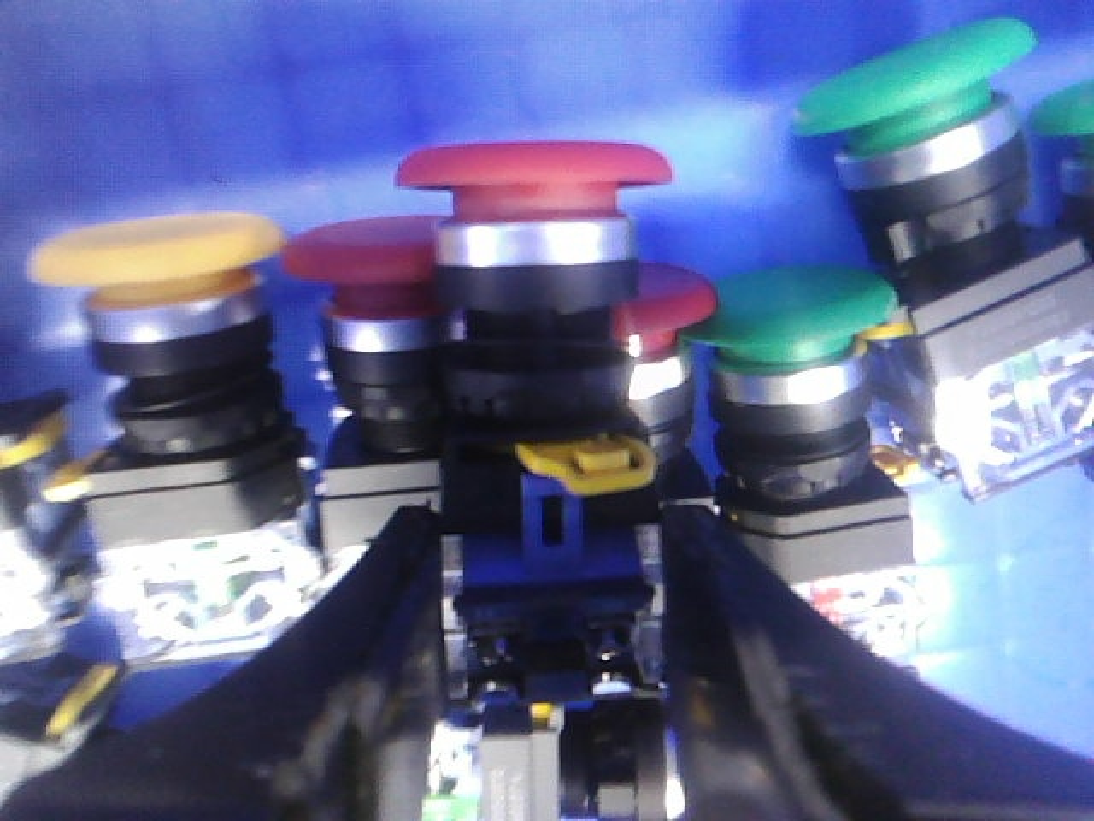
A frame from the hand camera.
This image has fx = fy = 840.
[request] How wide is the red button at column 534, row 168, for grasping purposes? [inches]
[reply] 0.4 inches
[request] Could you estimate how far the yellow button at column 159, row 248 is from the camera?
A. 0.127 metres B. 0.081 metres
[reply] A
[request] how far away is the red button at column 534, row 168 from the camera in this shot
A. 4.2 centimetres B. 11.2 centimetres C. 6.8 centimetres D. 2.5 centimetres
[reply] B
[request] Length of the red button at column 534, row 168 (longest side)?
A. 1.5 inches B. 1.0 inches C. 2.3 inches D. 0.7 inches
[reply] A
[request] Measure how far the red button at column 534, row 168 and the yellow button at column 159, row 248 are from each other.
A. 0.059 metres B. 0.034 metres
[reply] A
